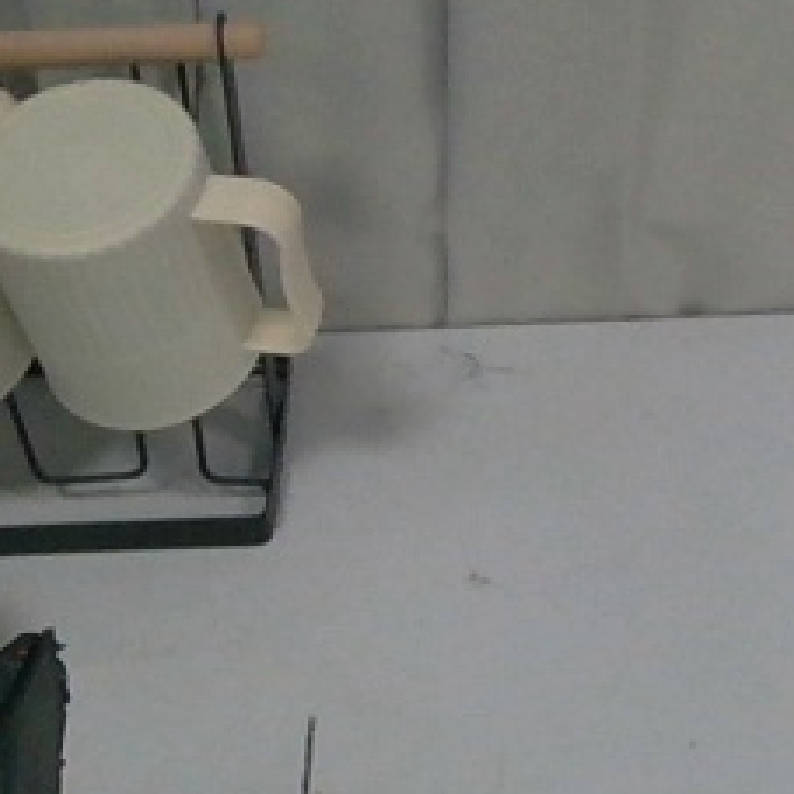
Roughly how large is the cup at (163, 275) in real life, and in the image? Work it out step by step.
Actual size ≈ 11.7 cm
Edge pixels: (68, 84), (224, 397)
Size in pixels = √((224 - 68)² + (397 - 84)²) = 350 px
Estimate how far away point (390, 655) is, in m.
0.47
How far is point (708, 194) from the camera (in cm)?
60.1
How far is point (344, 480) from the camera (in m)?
0.55
